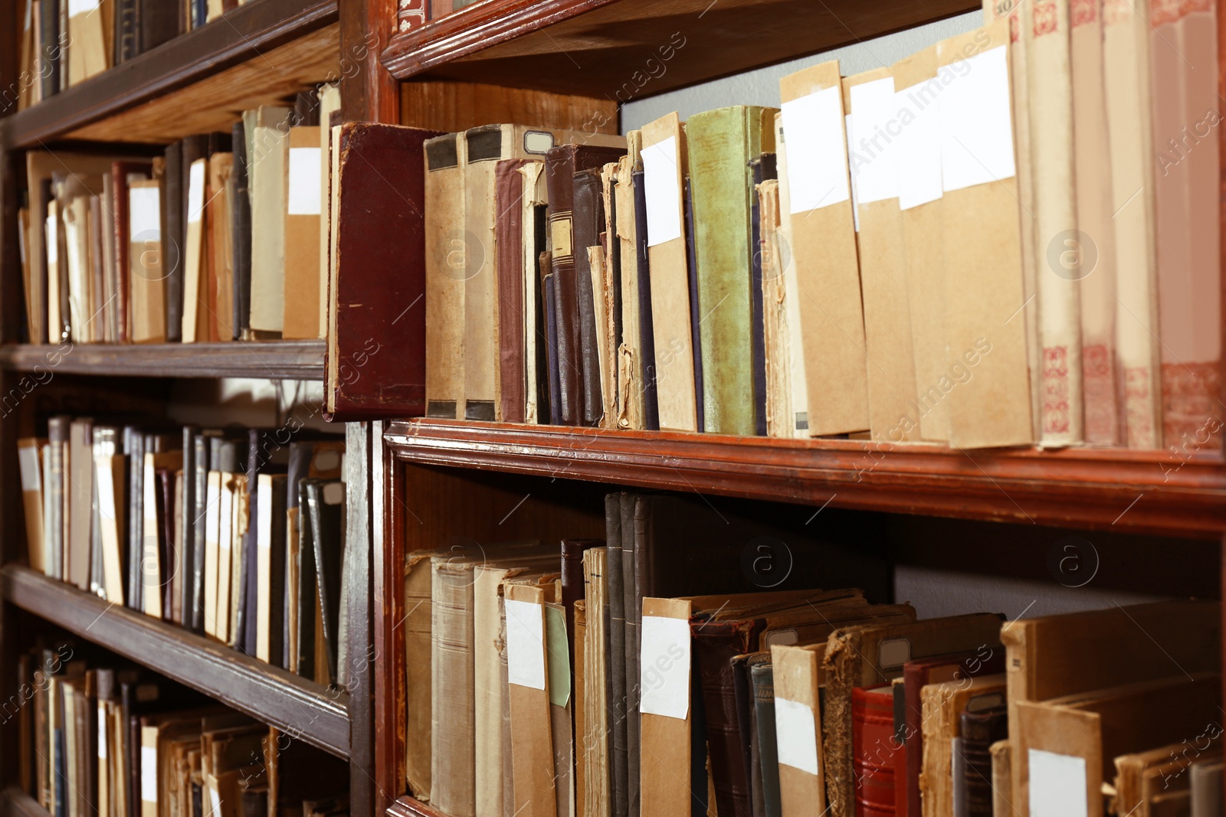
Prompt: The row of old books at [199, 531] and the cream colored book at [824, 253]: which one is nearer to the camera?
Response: The cream colored book.

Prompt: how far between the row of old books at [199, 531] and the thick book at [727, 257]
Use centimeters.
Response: 90.9 centimeters.

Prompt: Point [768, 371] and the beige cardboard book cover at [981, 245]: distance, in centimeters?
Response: 20.3 centimeters.

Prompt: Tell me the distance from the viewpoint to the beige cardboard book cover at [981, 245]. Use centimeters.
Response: 94.8 centimeters.

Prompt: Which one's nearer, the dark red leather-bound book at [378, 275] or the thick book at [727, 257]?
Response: The thick book.

